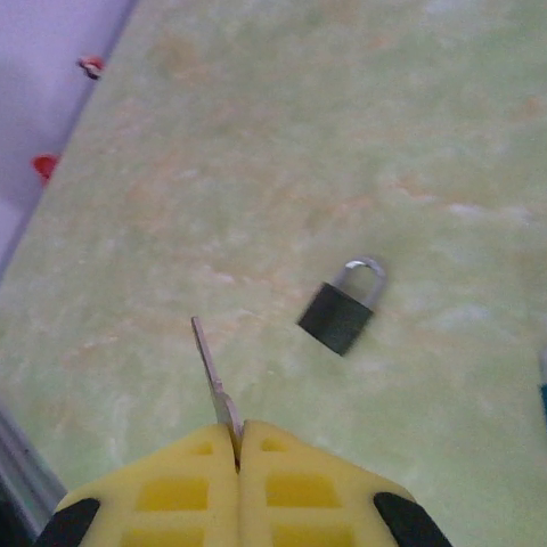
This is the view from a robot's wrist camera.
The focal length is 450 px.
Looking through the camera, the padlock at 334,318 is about 22.6 cm away.
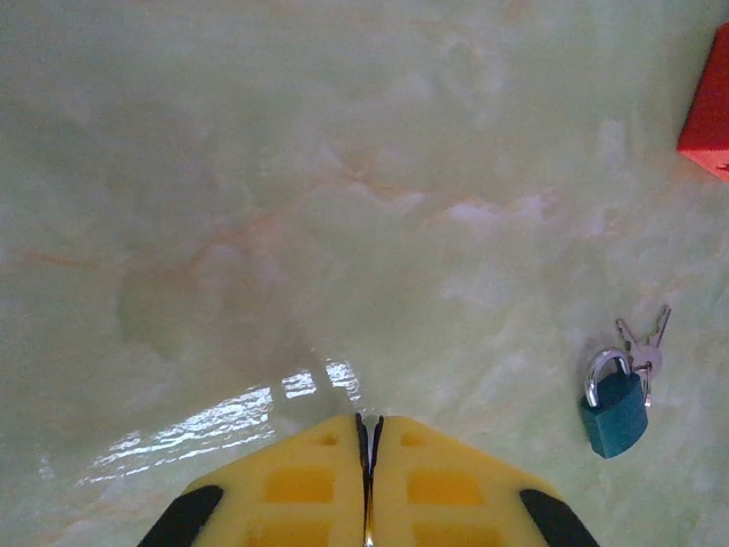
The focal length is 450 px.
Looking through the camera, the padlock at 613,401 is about 16.0 cm away.
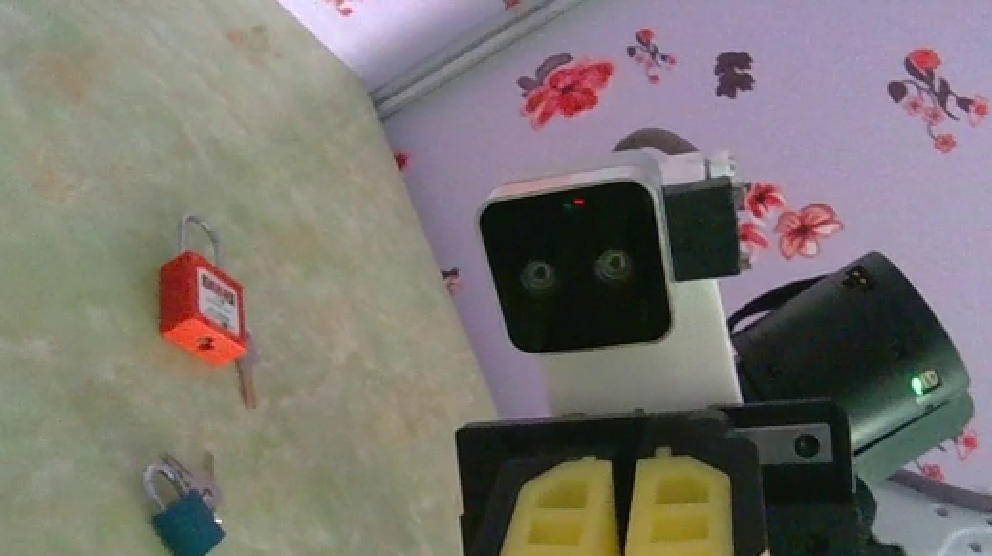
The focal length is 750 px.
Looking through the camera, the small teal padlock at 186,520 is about 30.4 cm away.
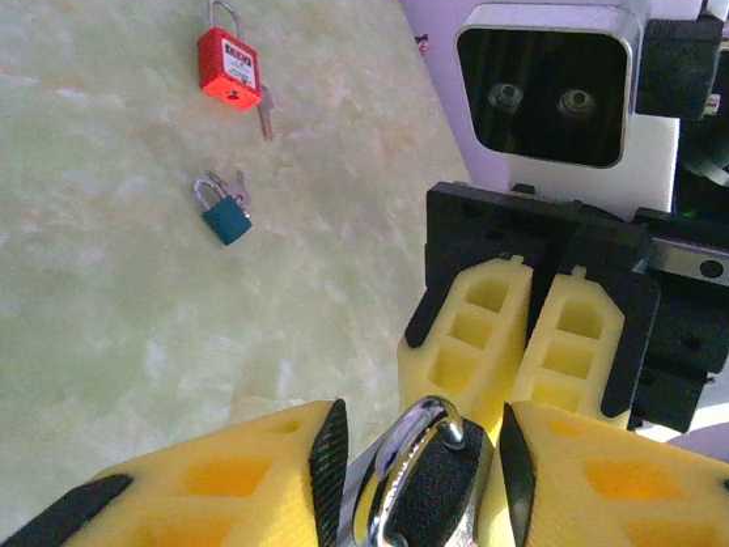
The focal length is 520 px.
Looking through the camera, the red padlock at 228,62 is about 35.5 cm away.
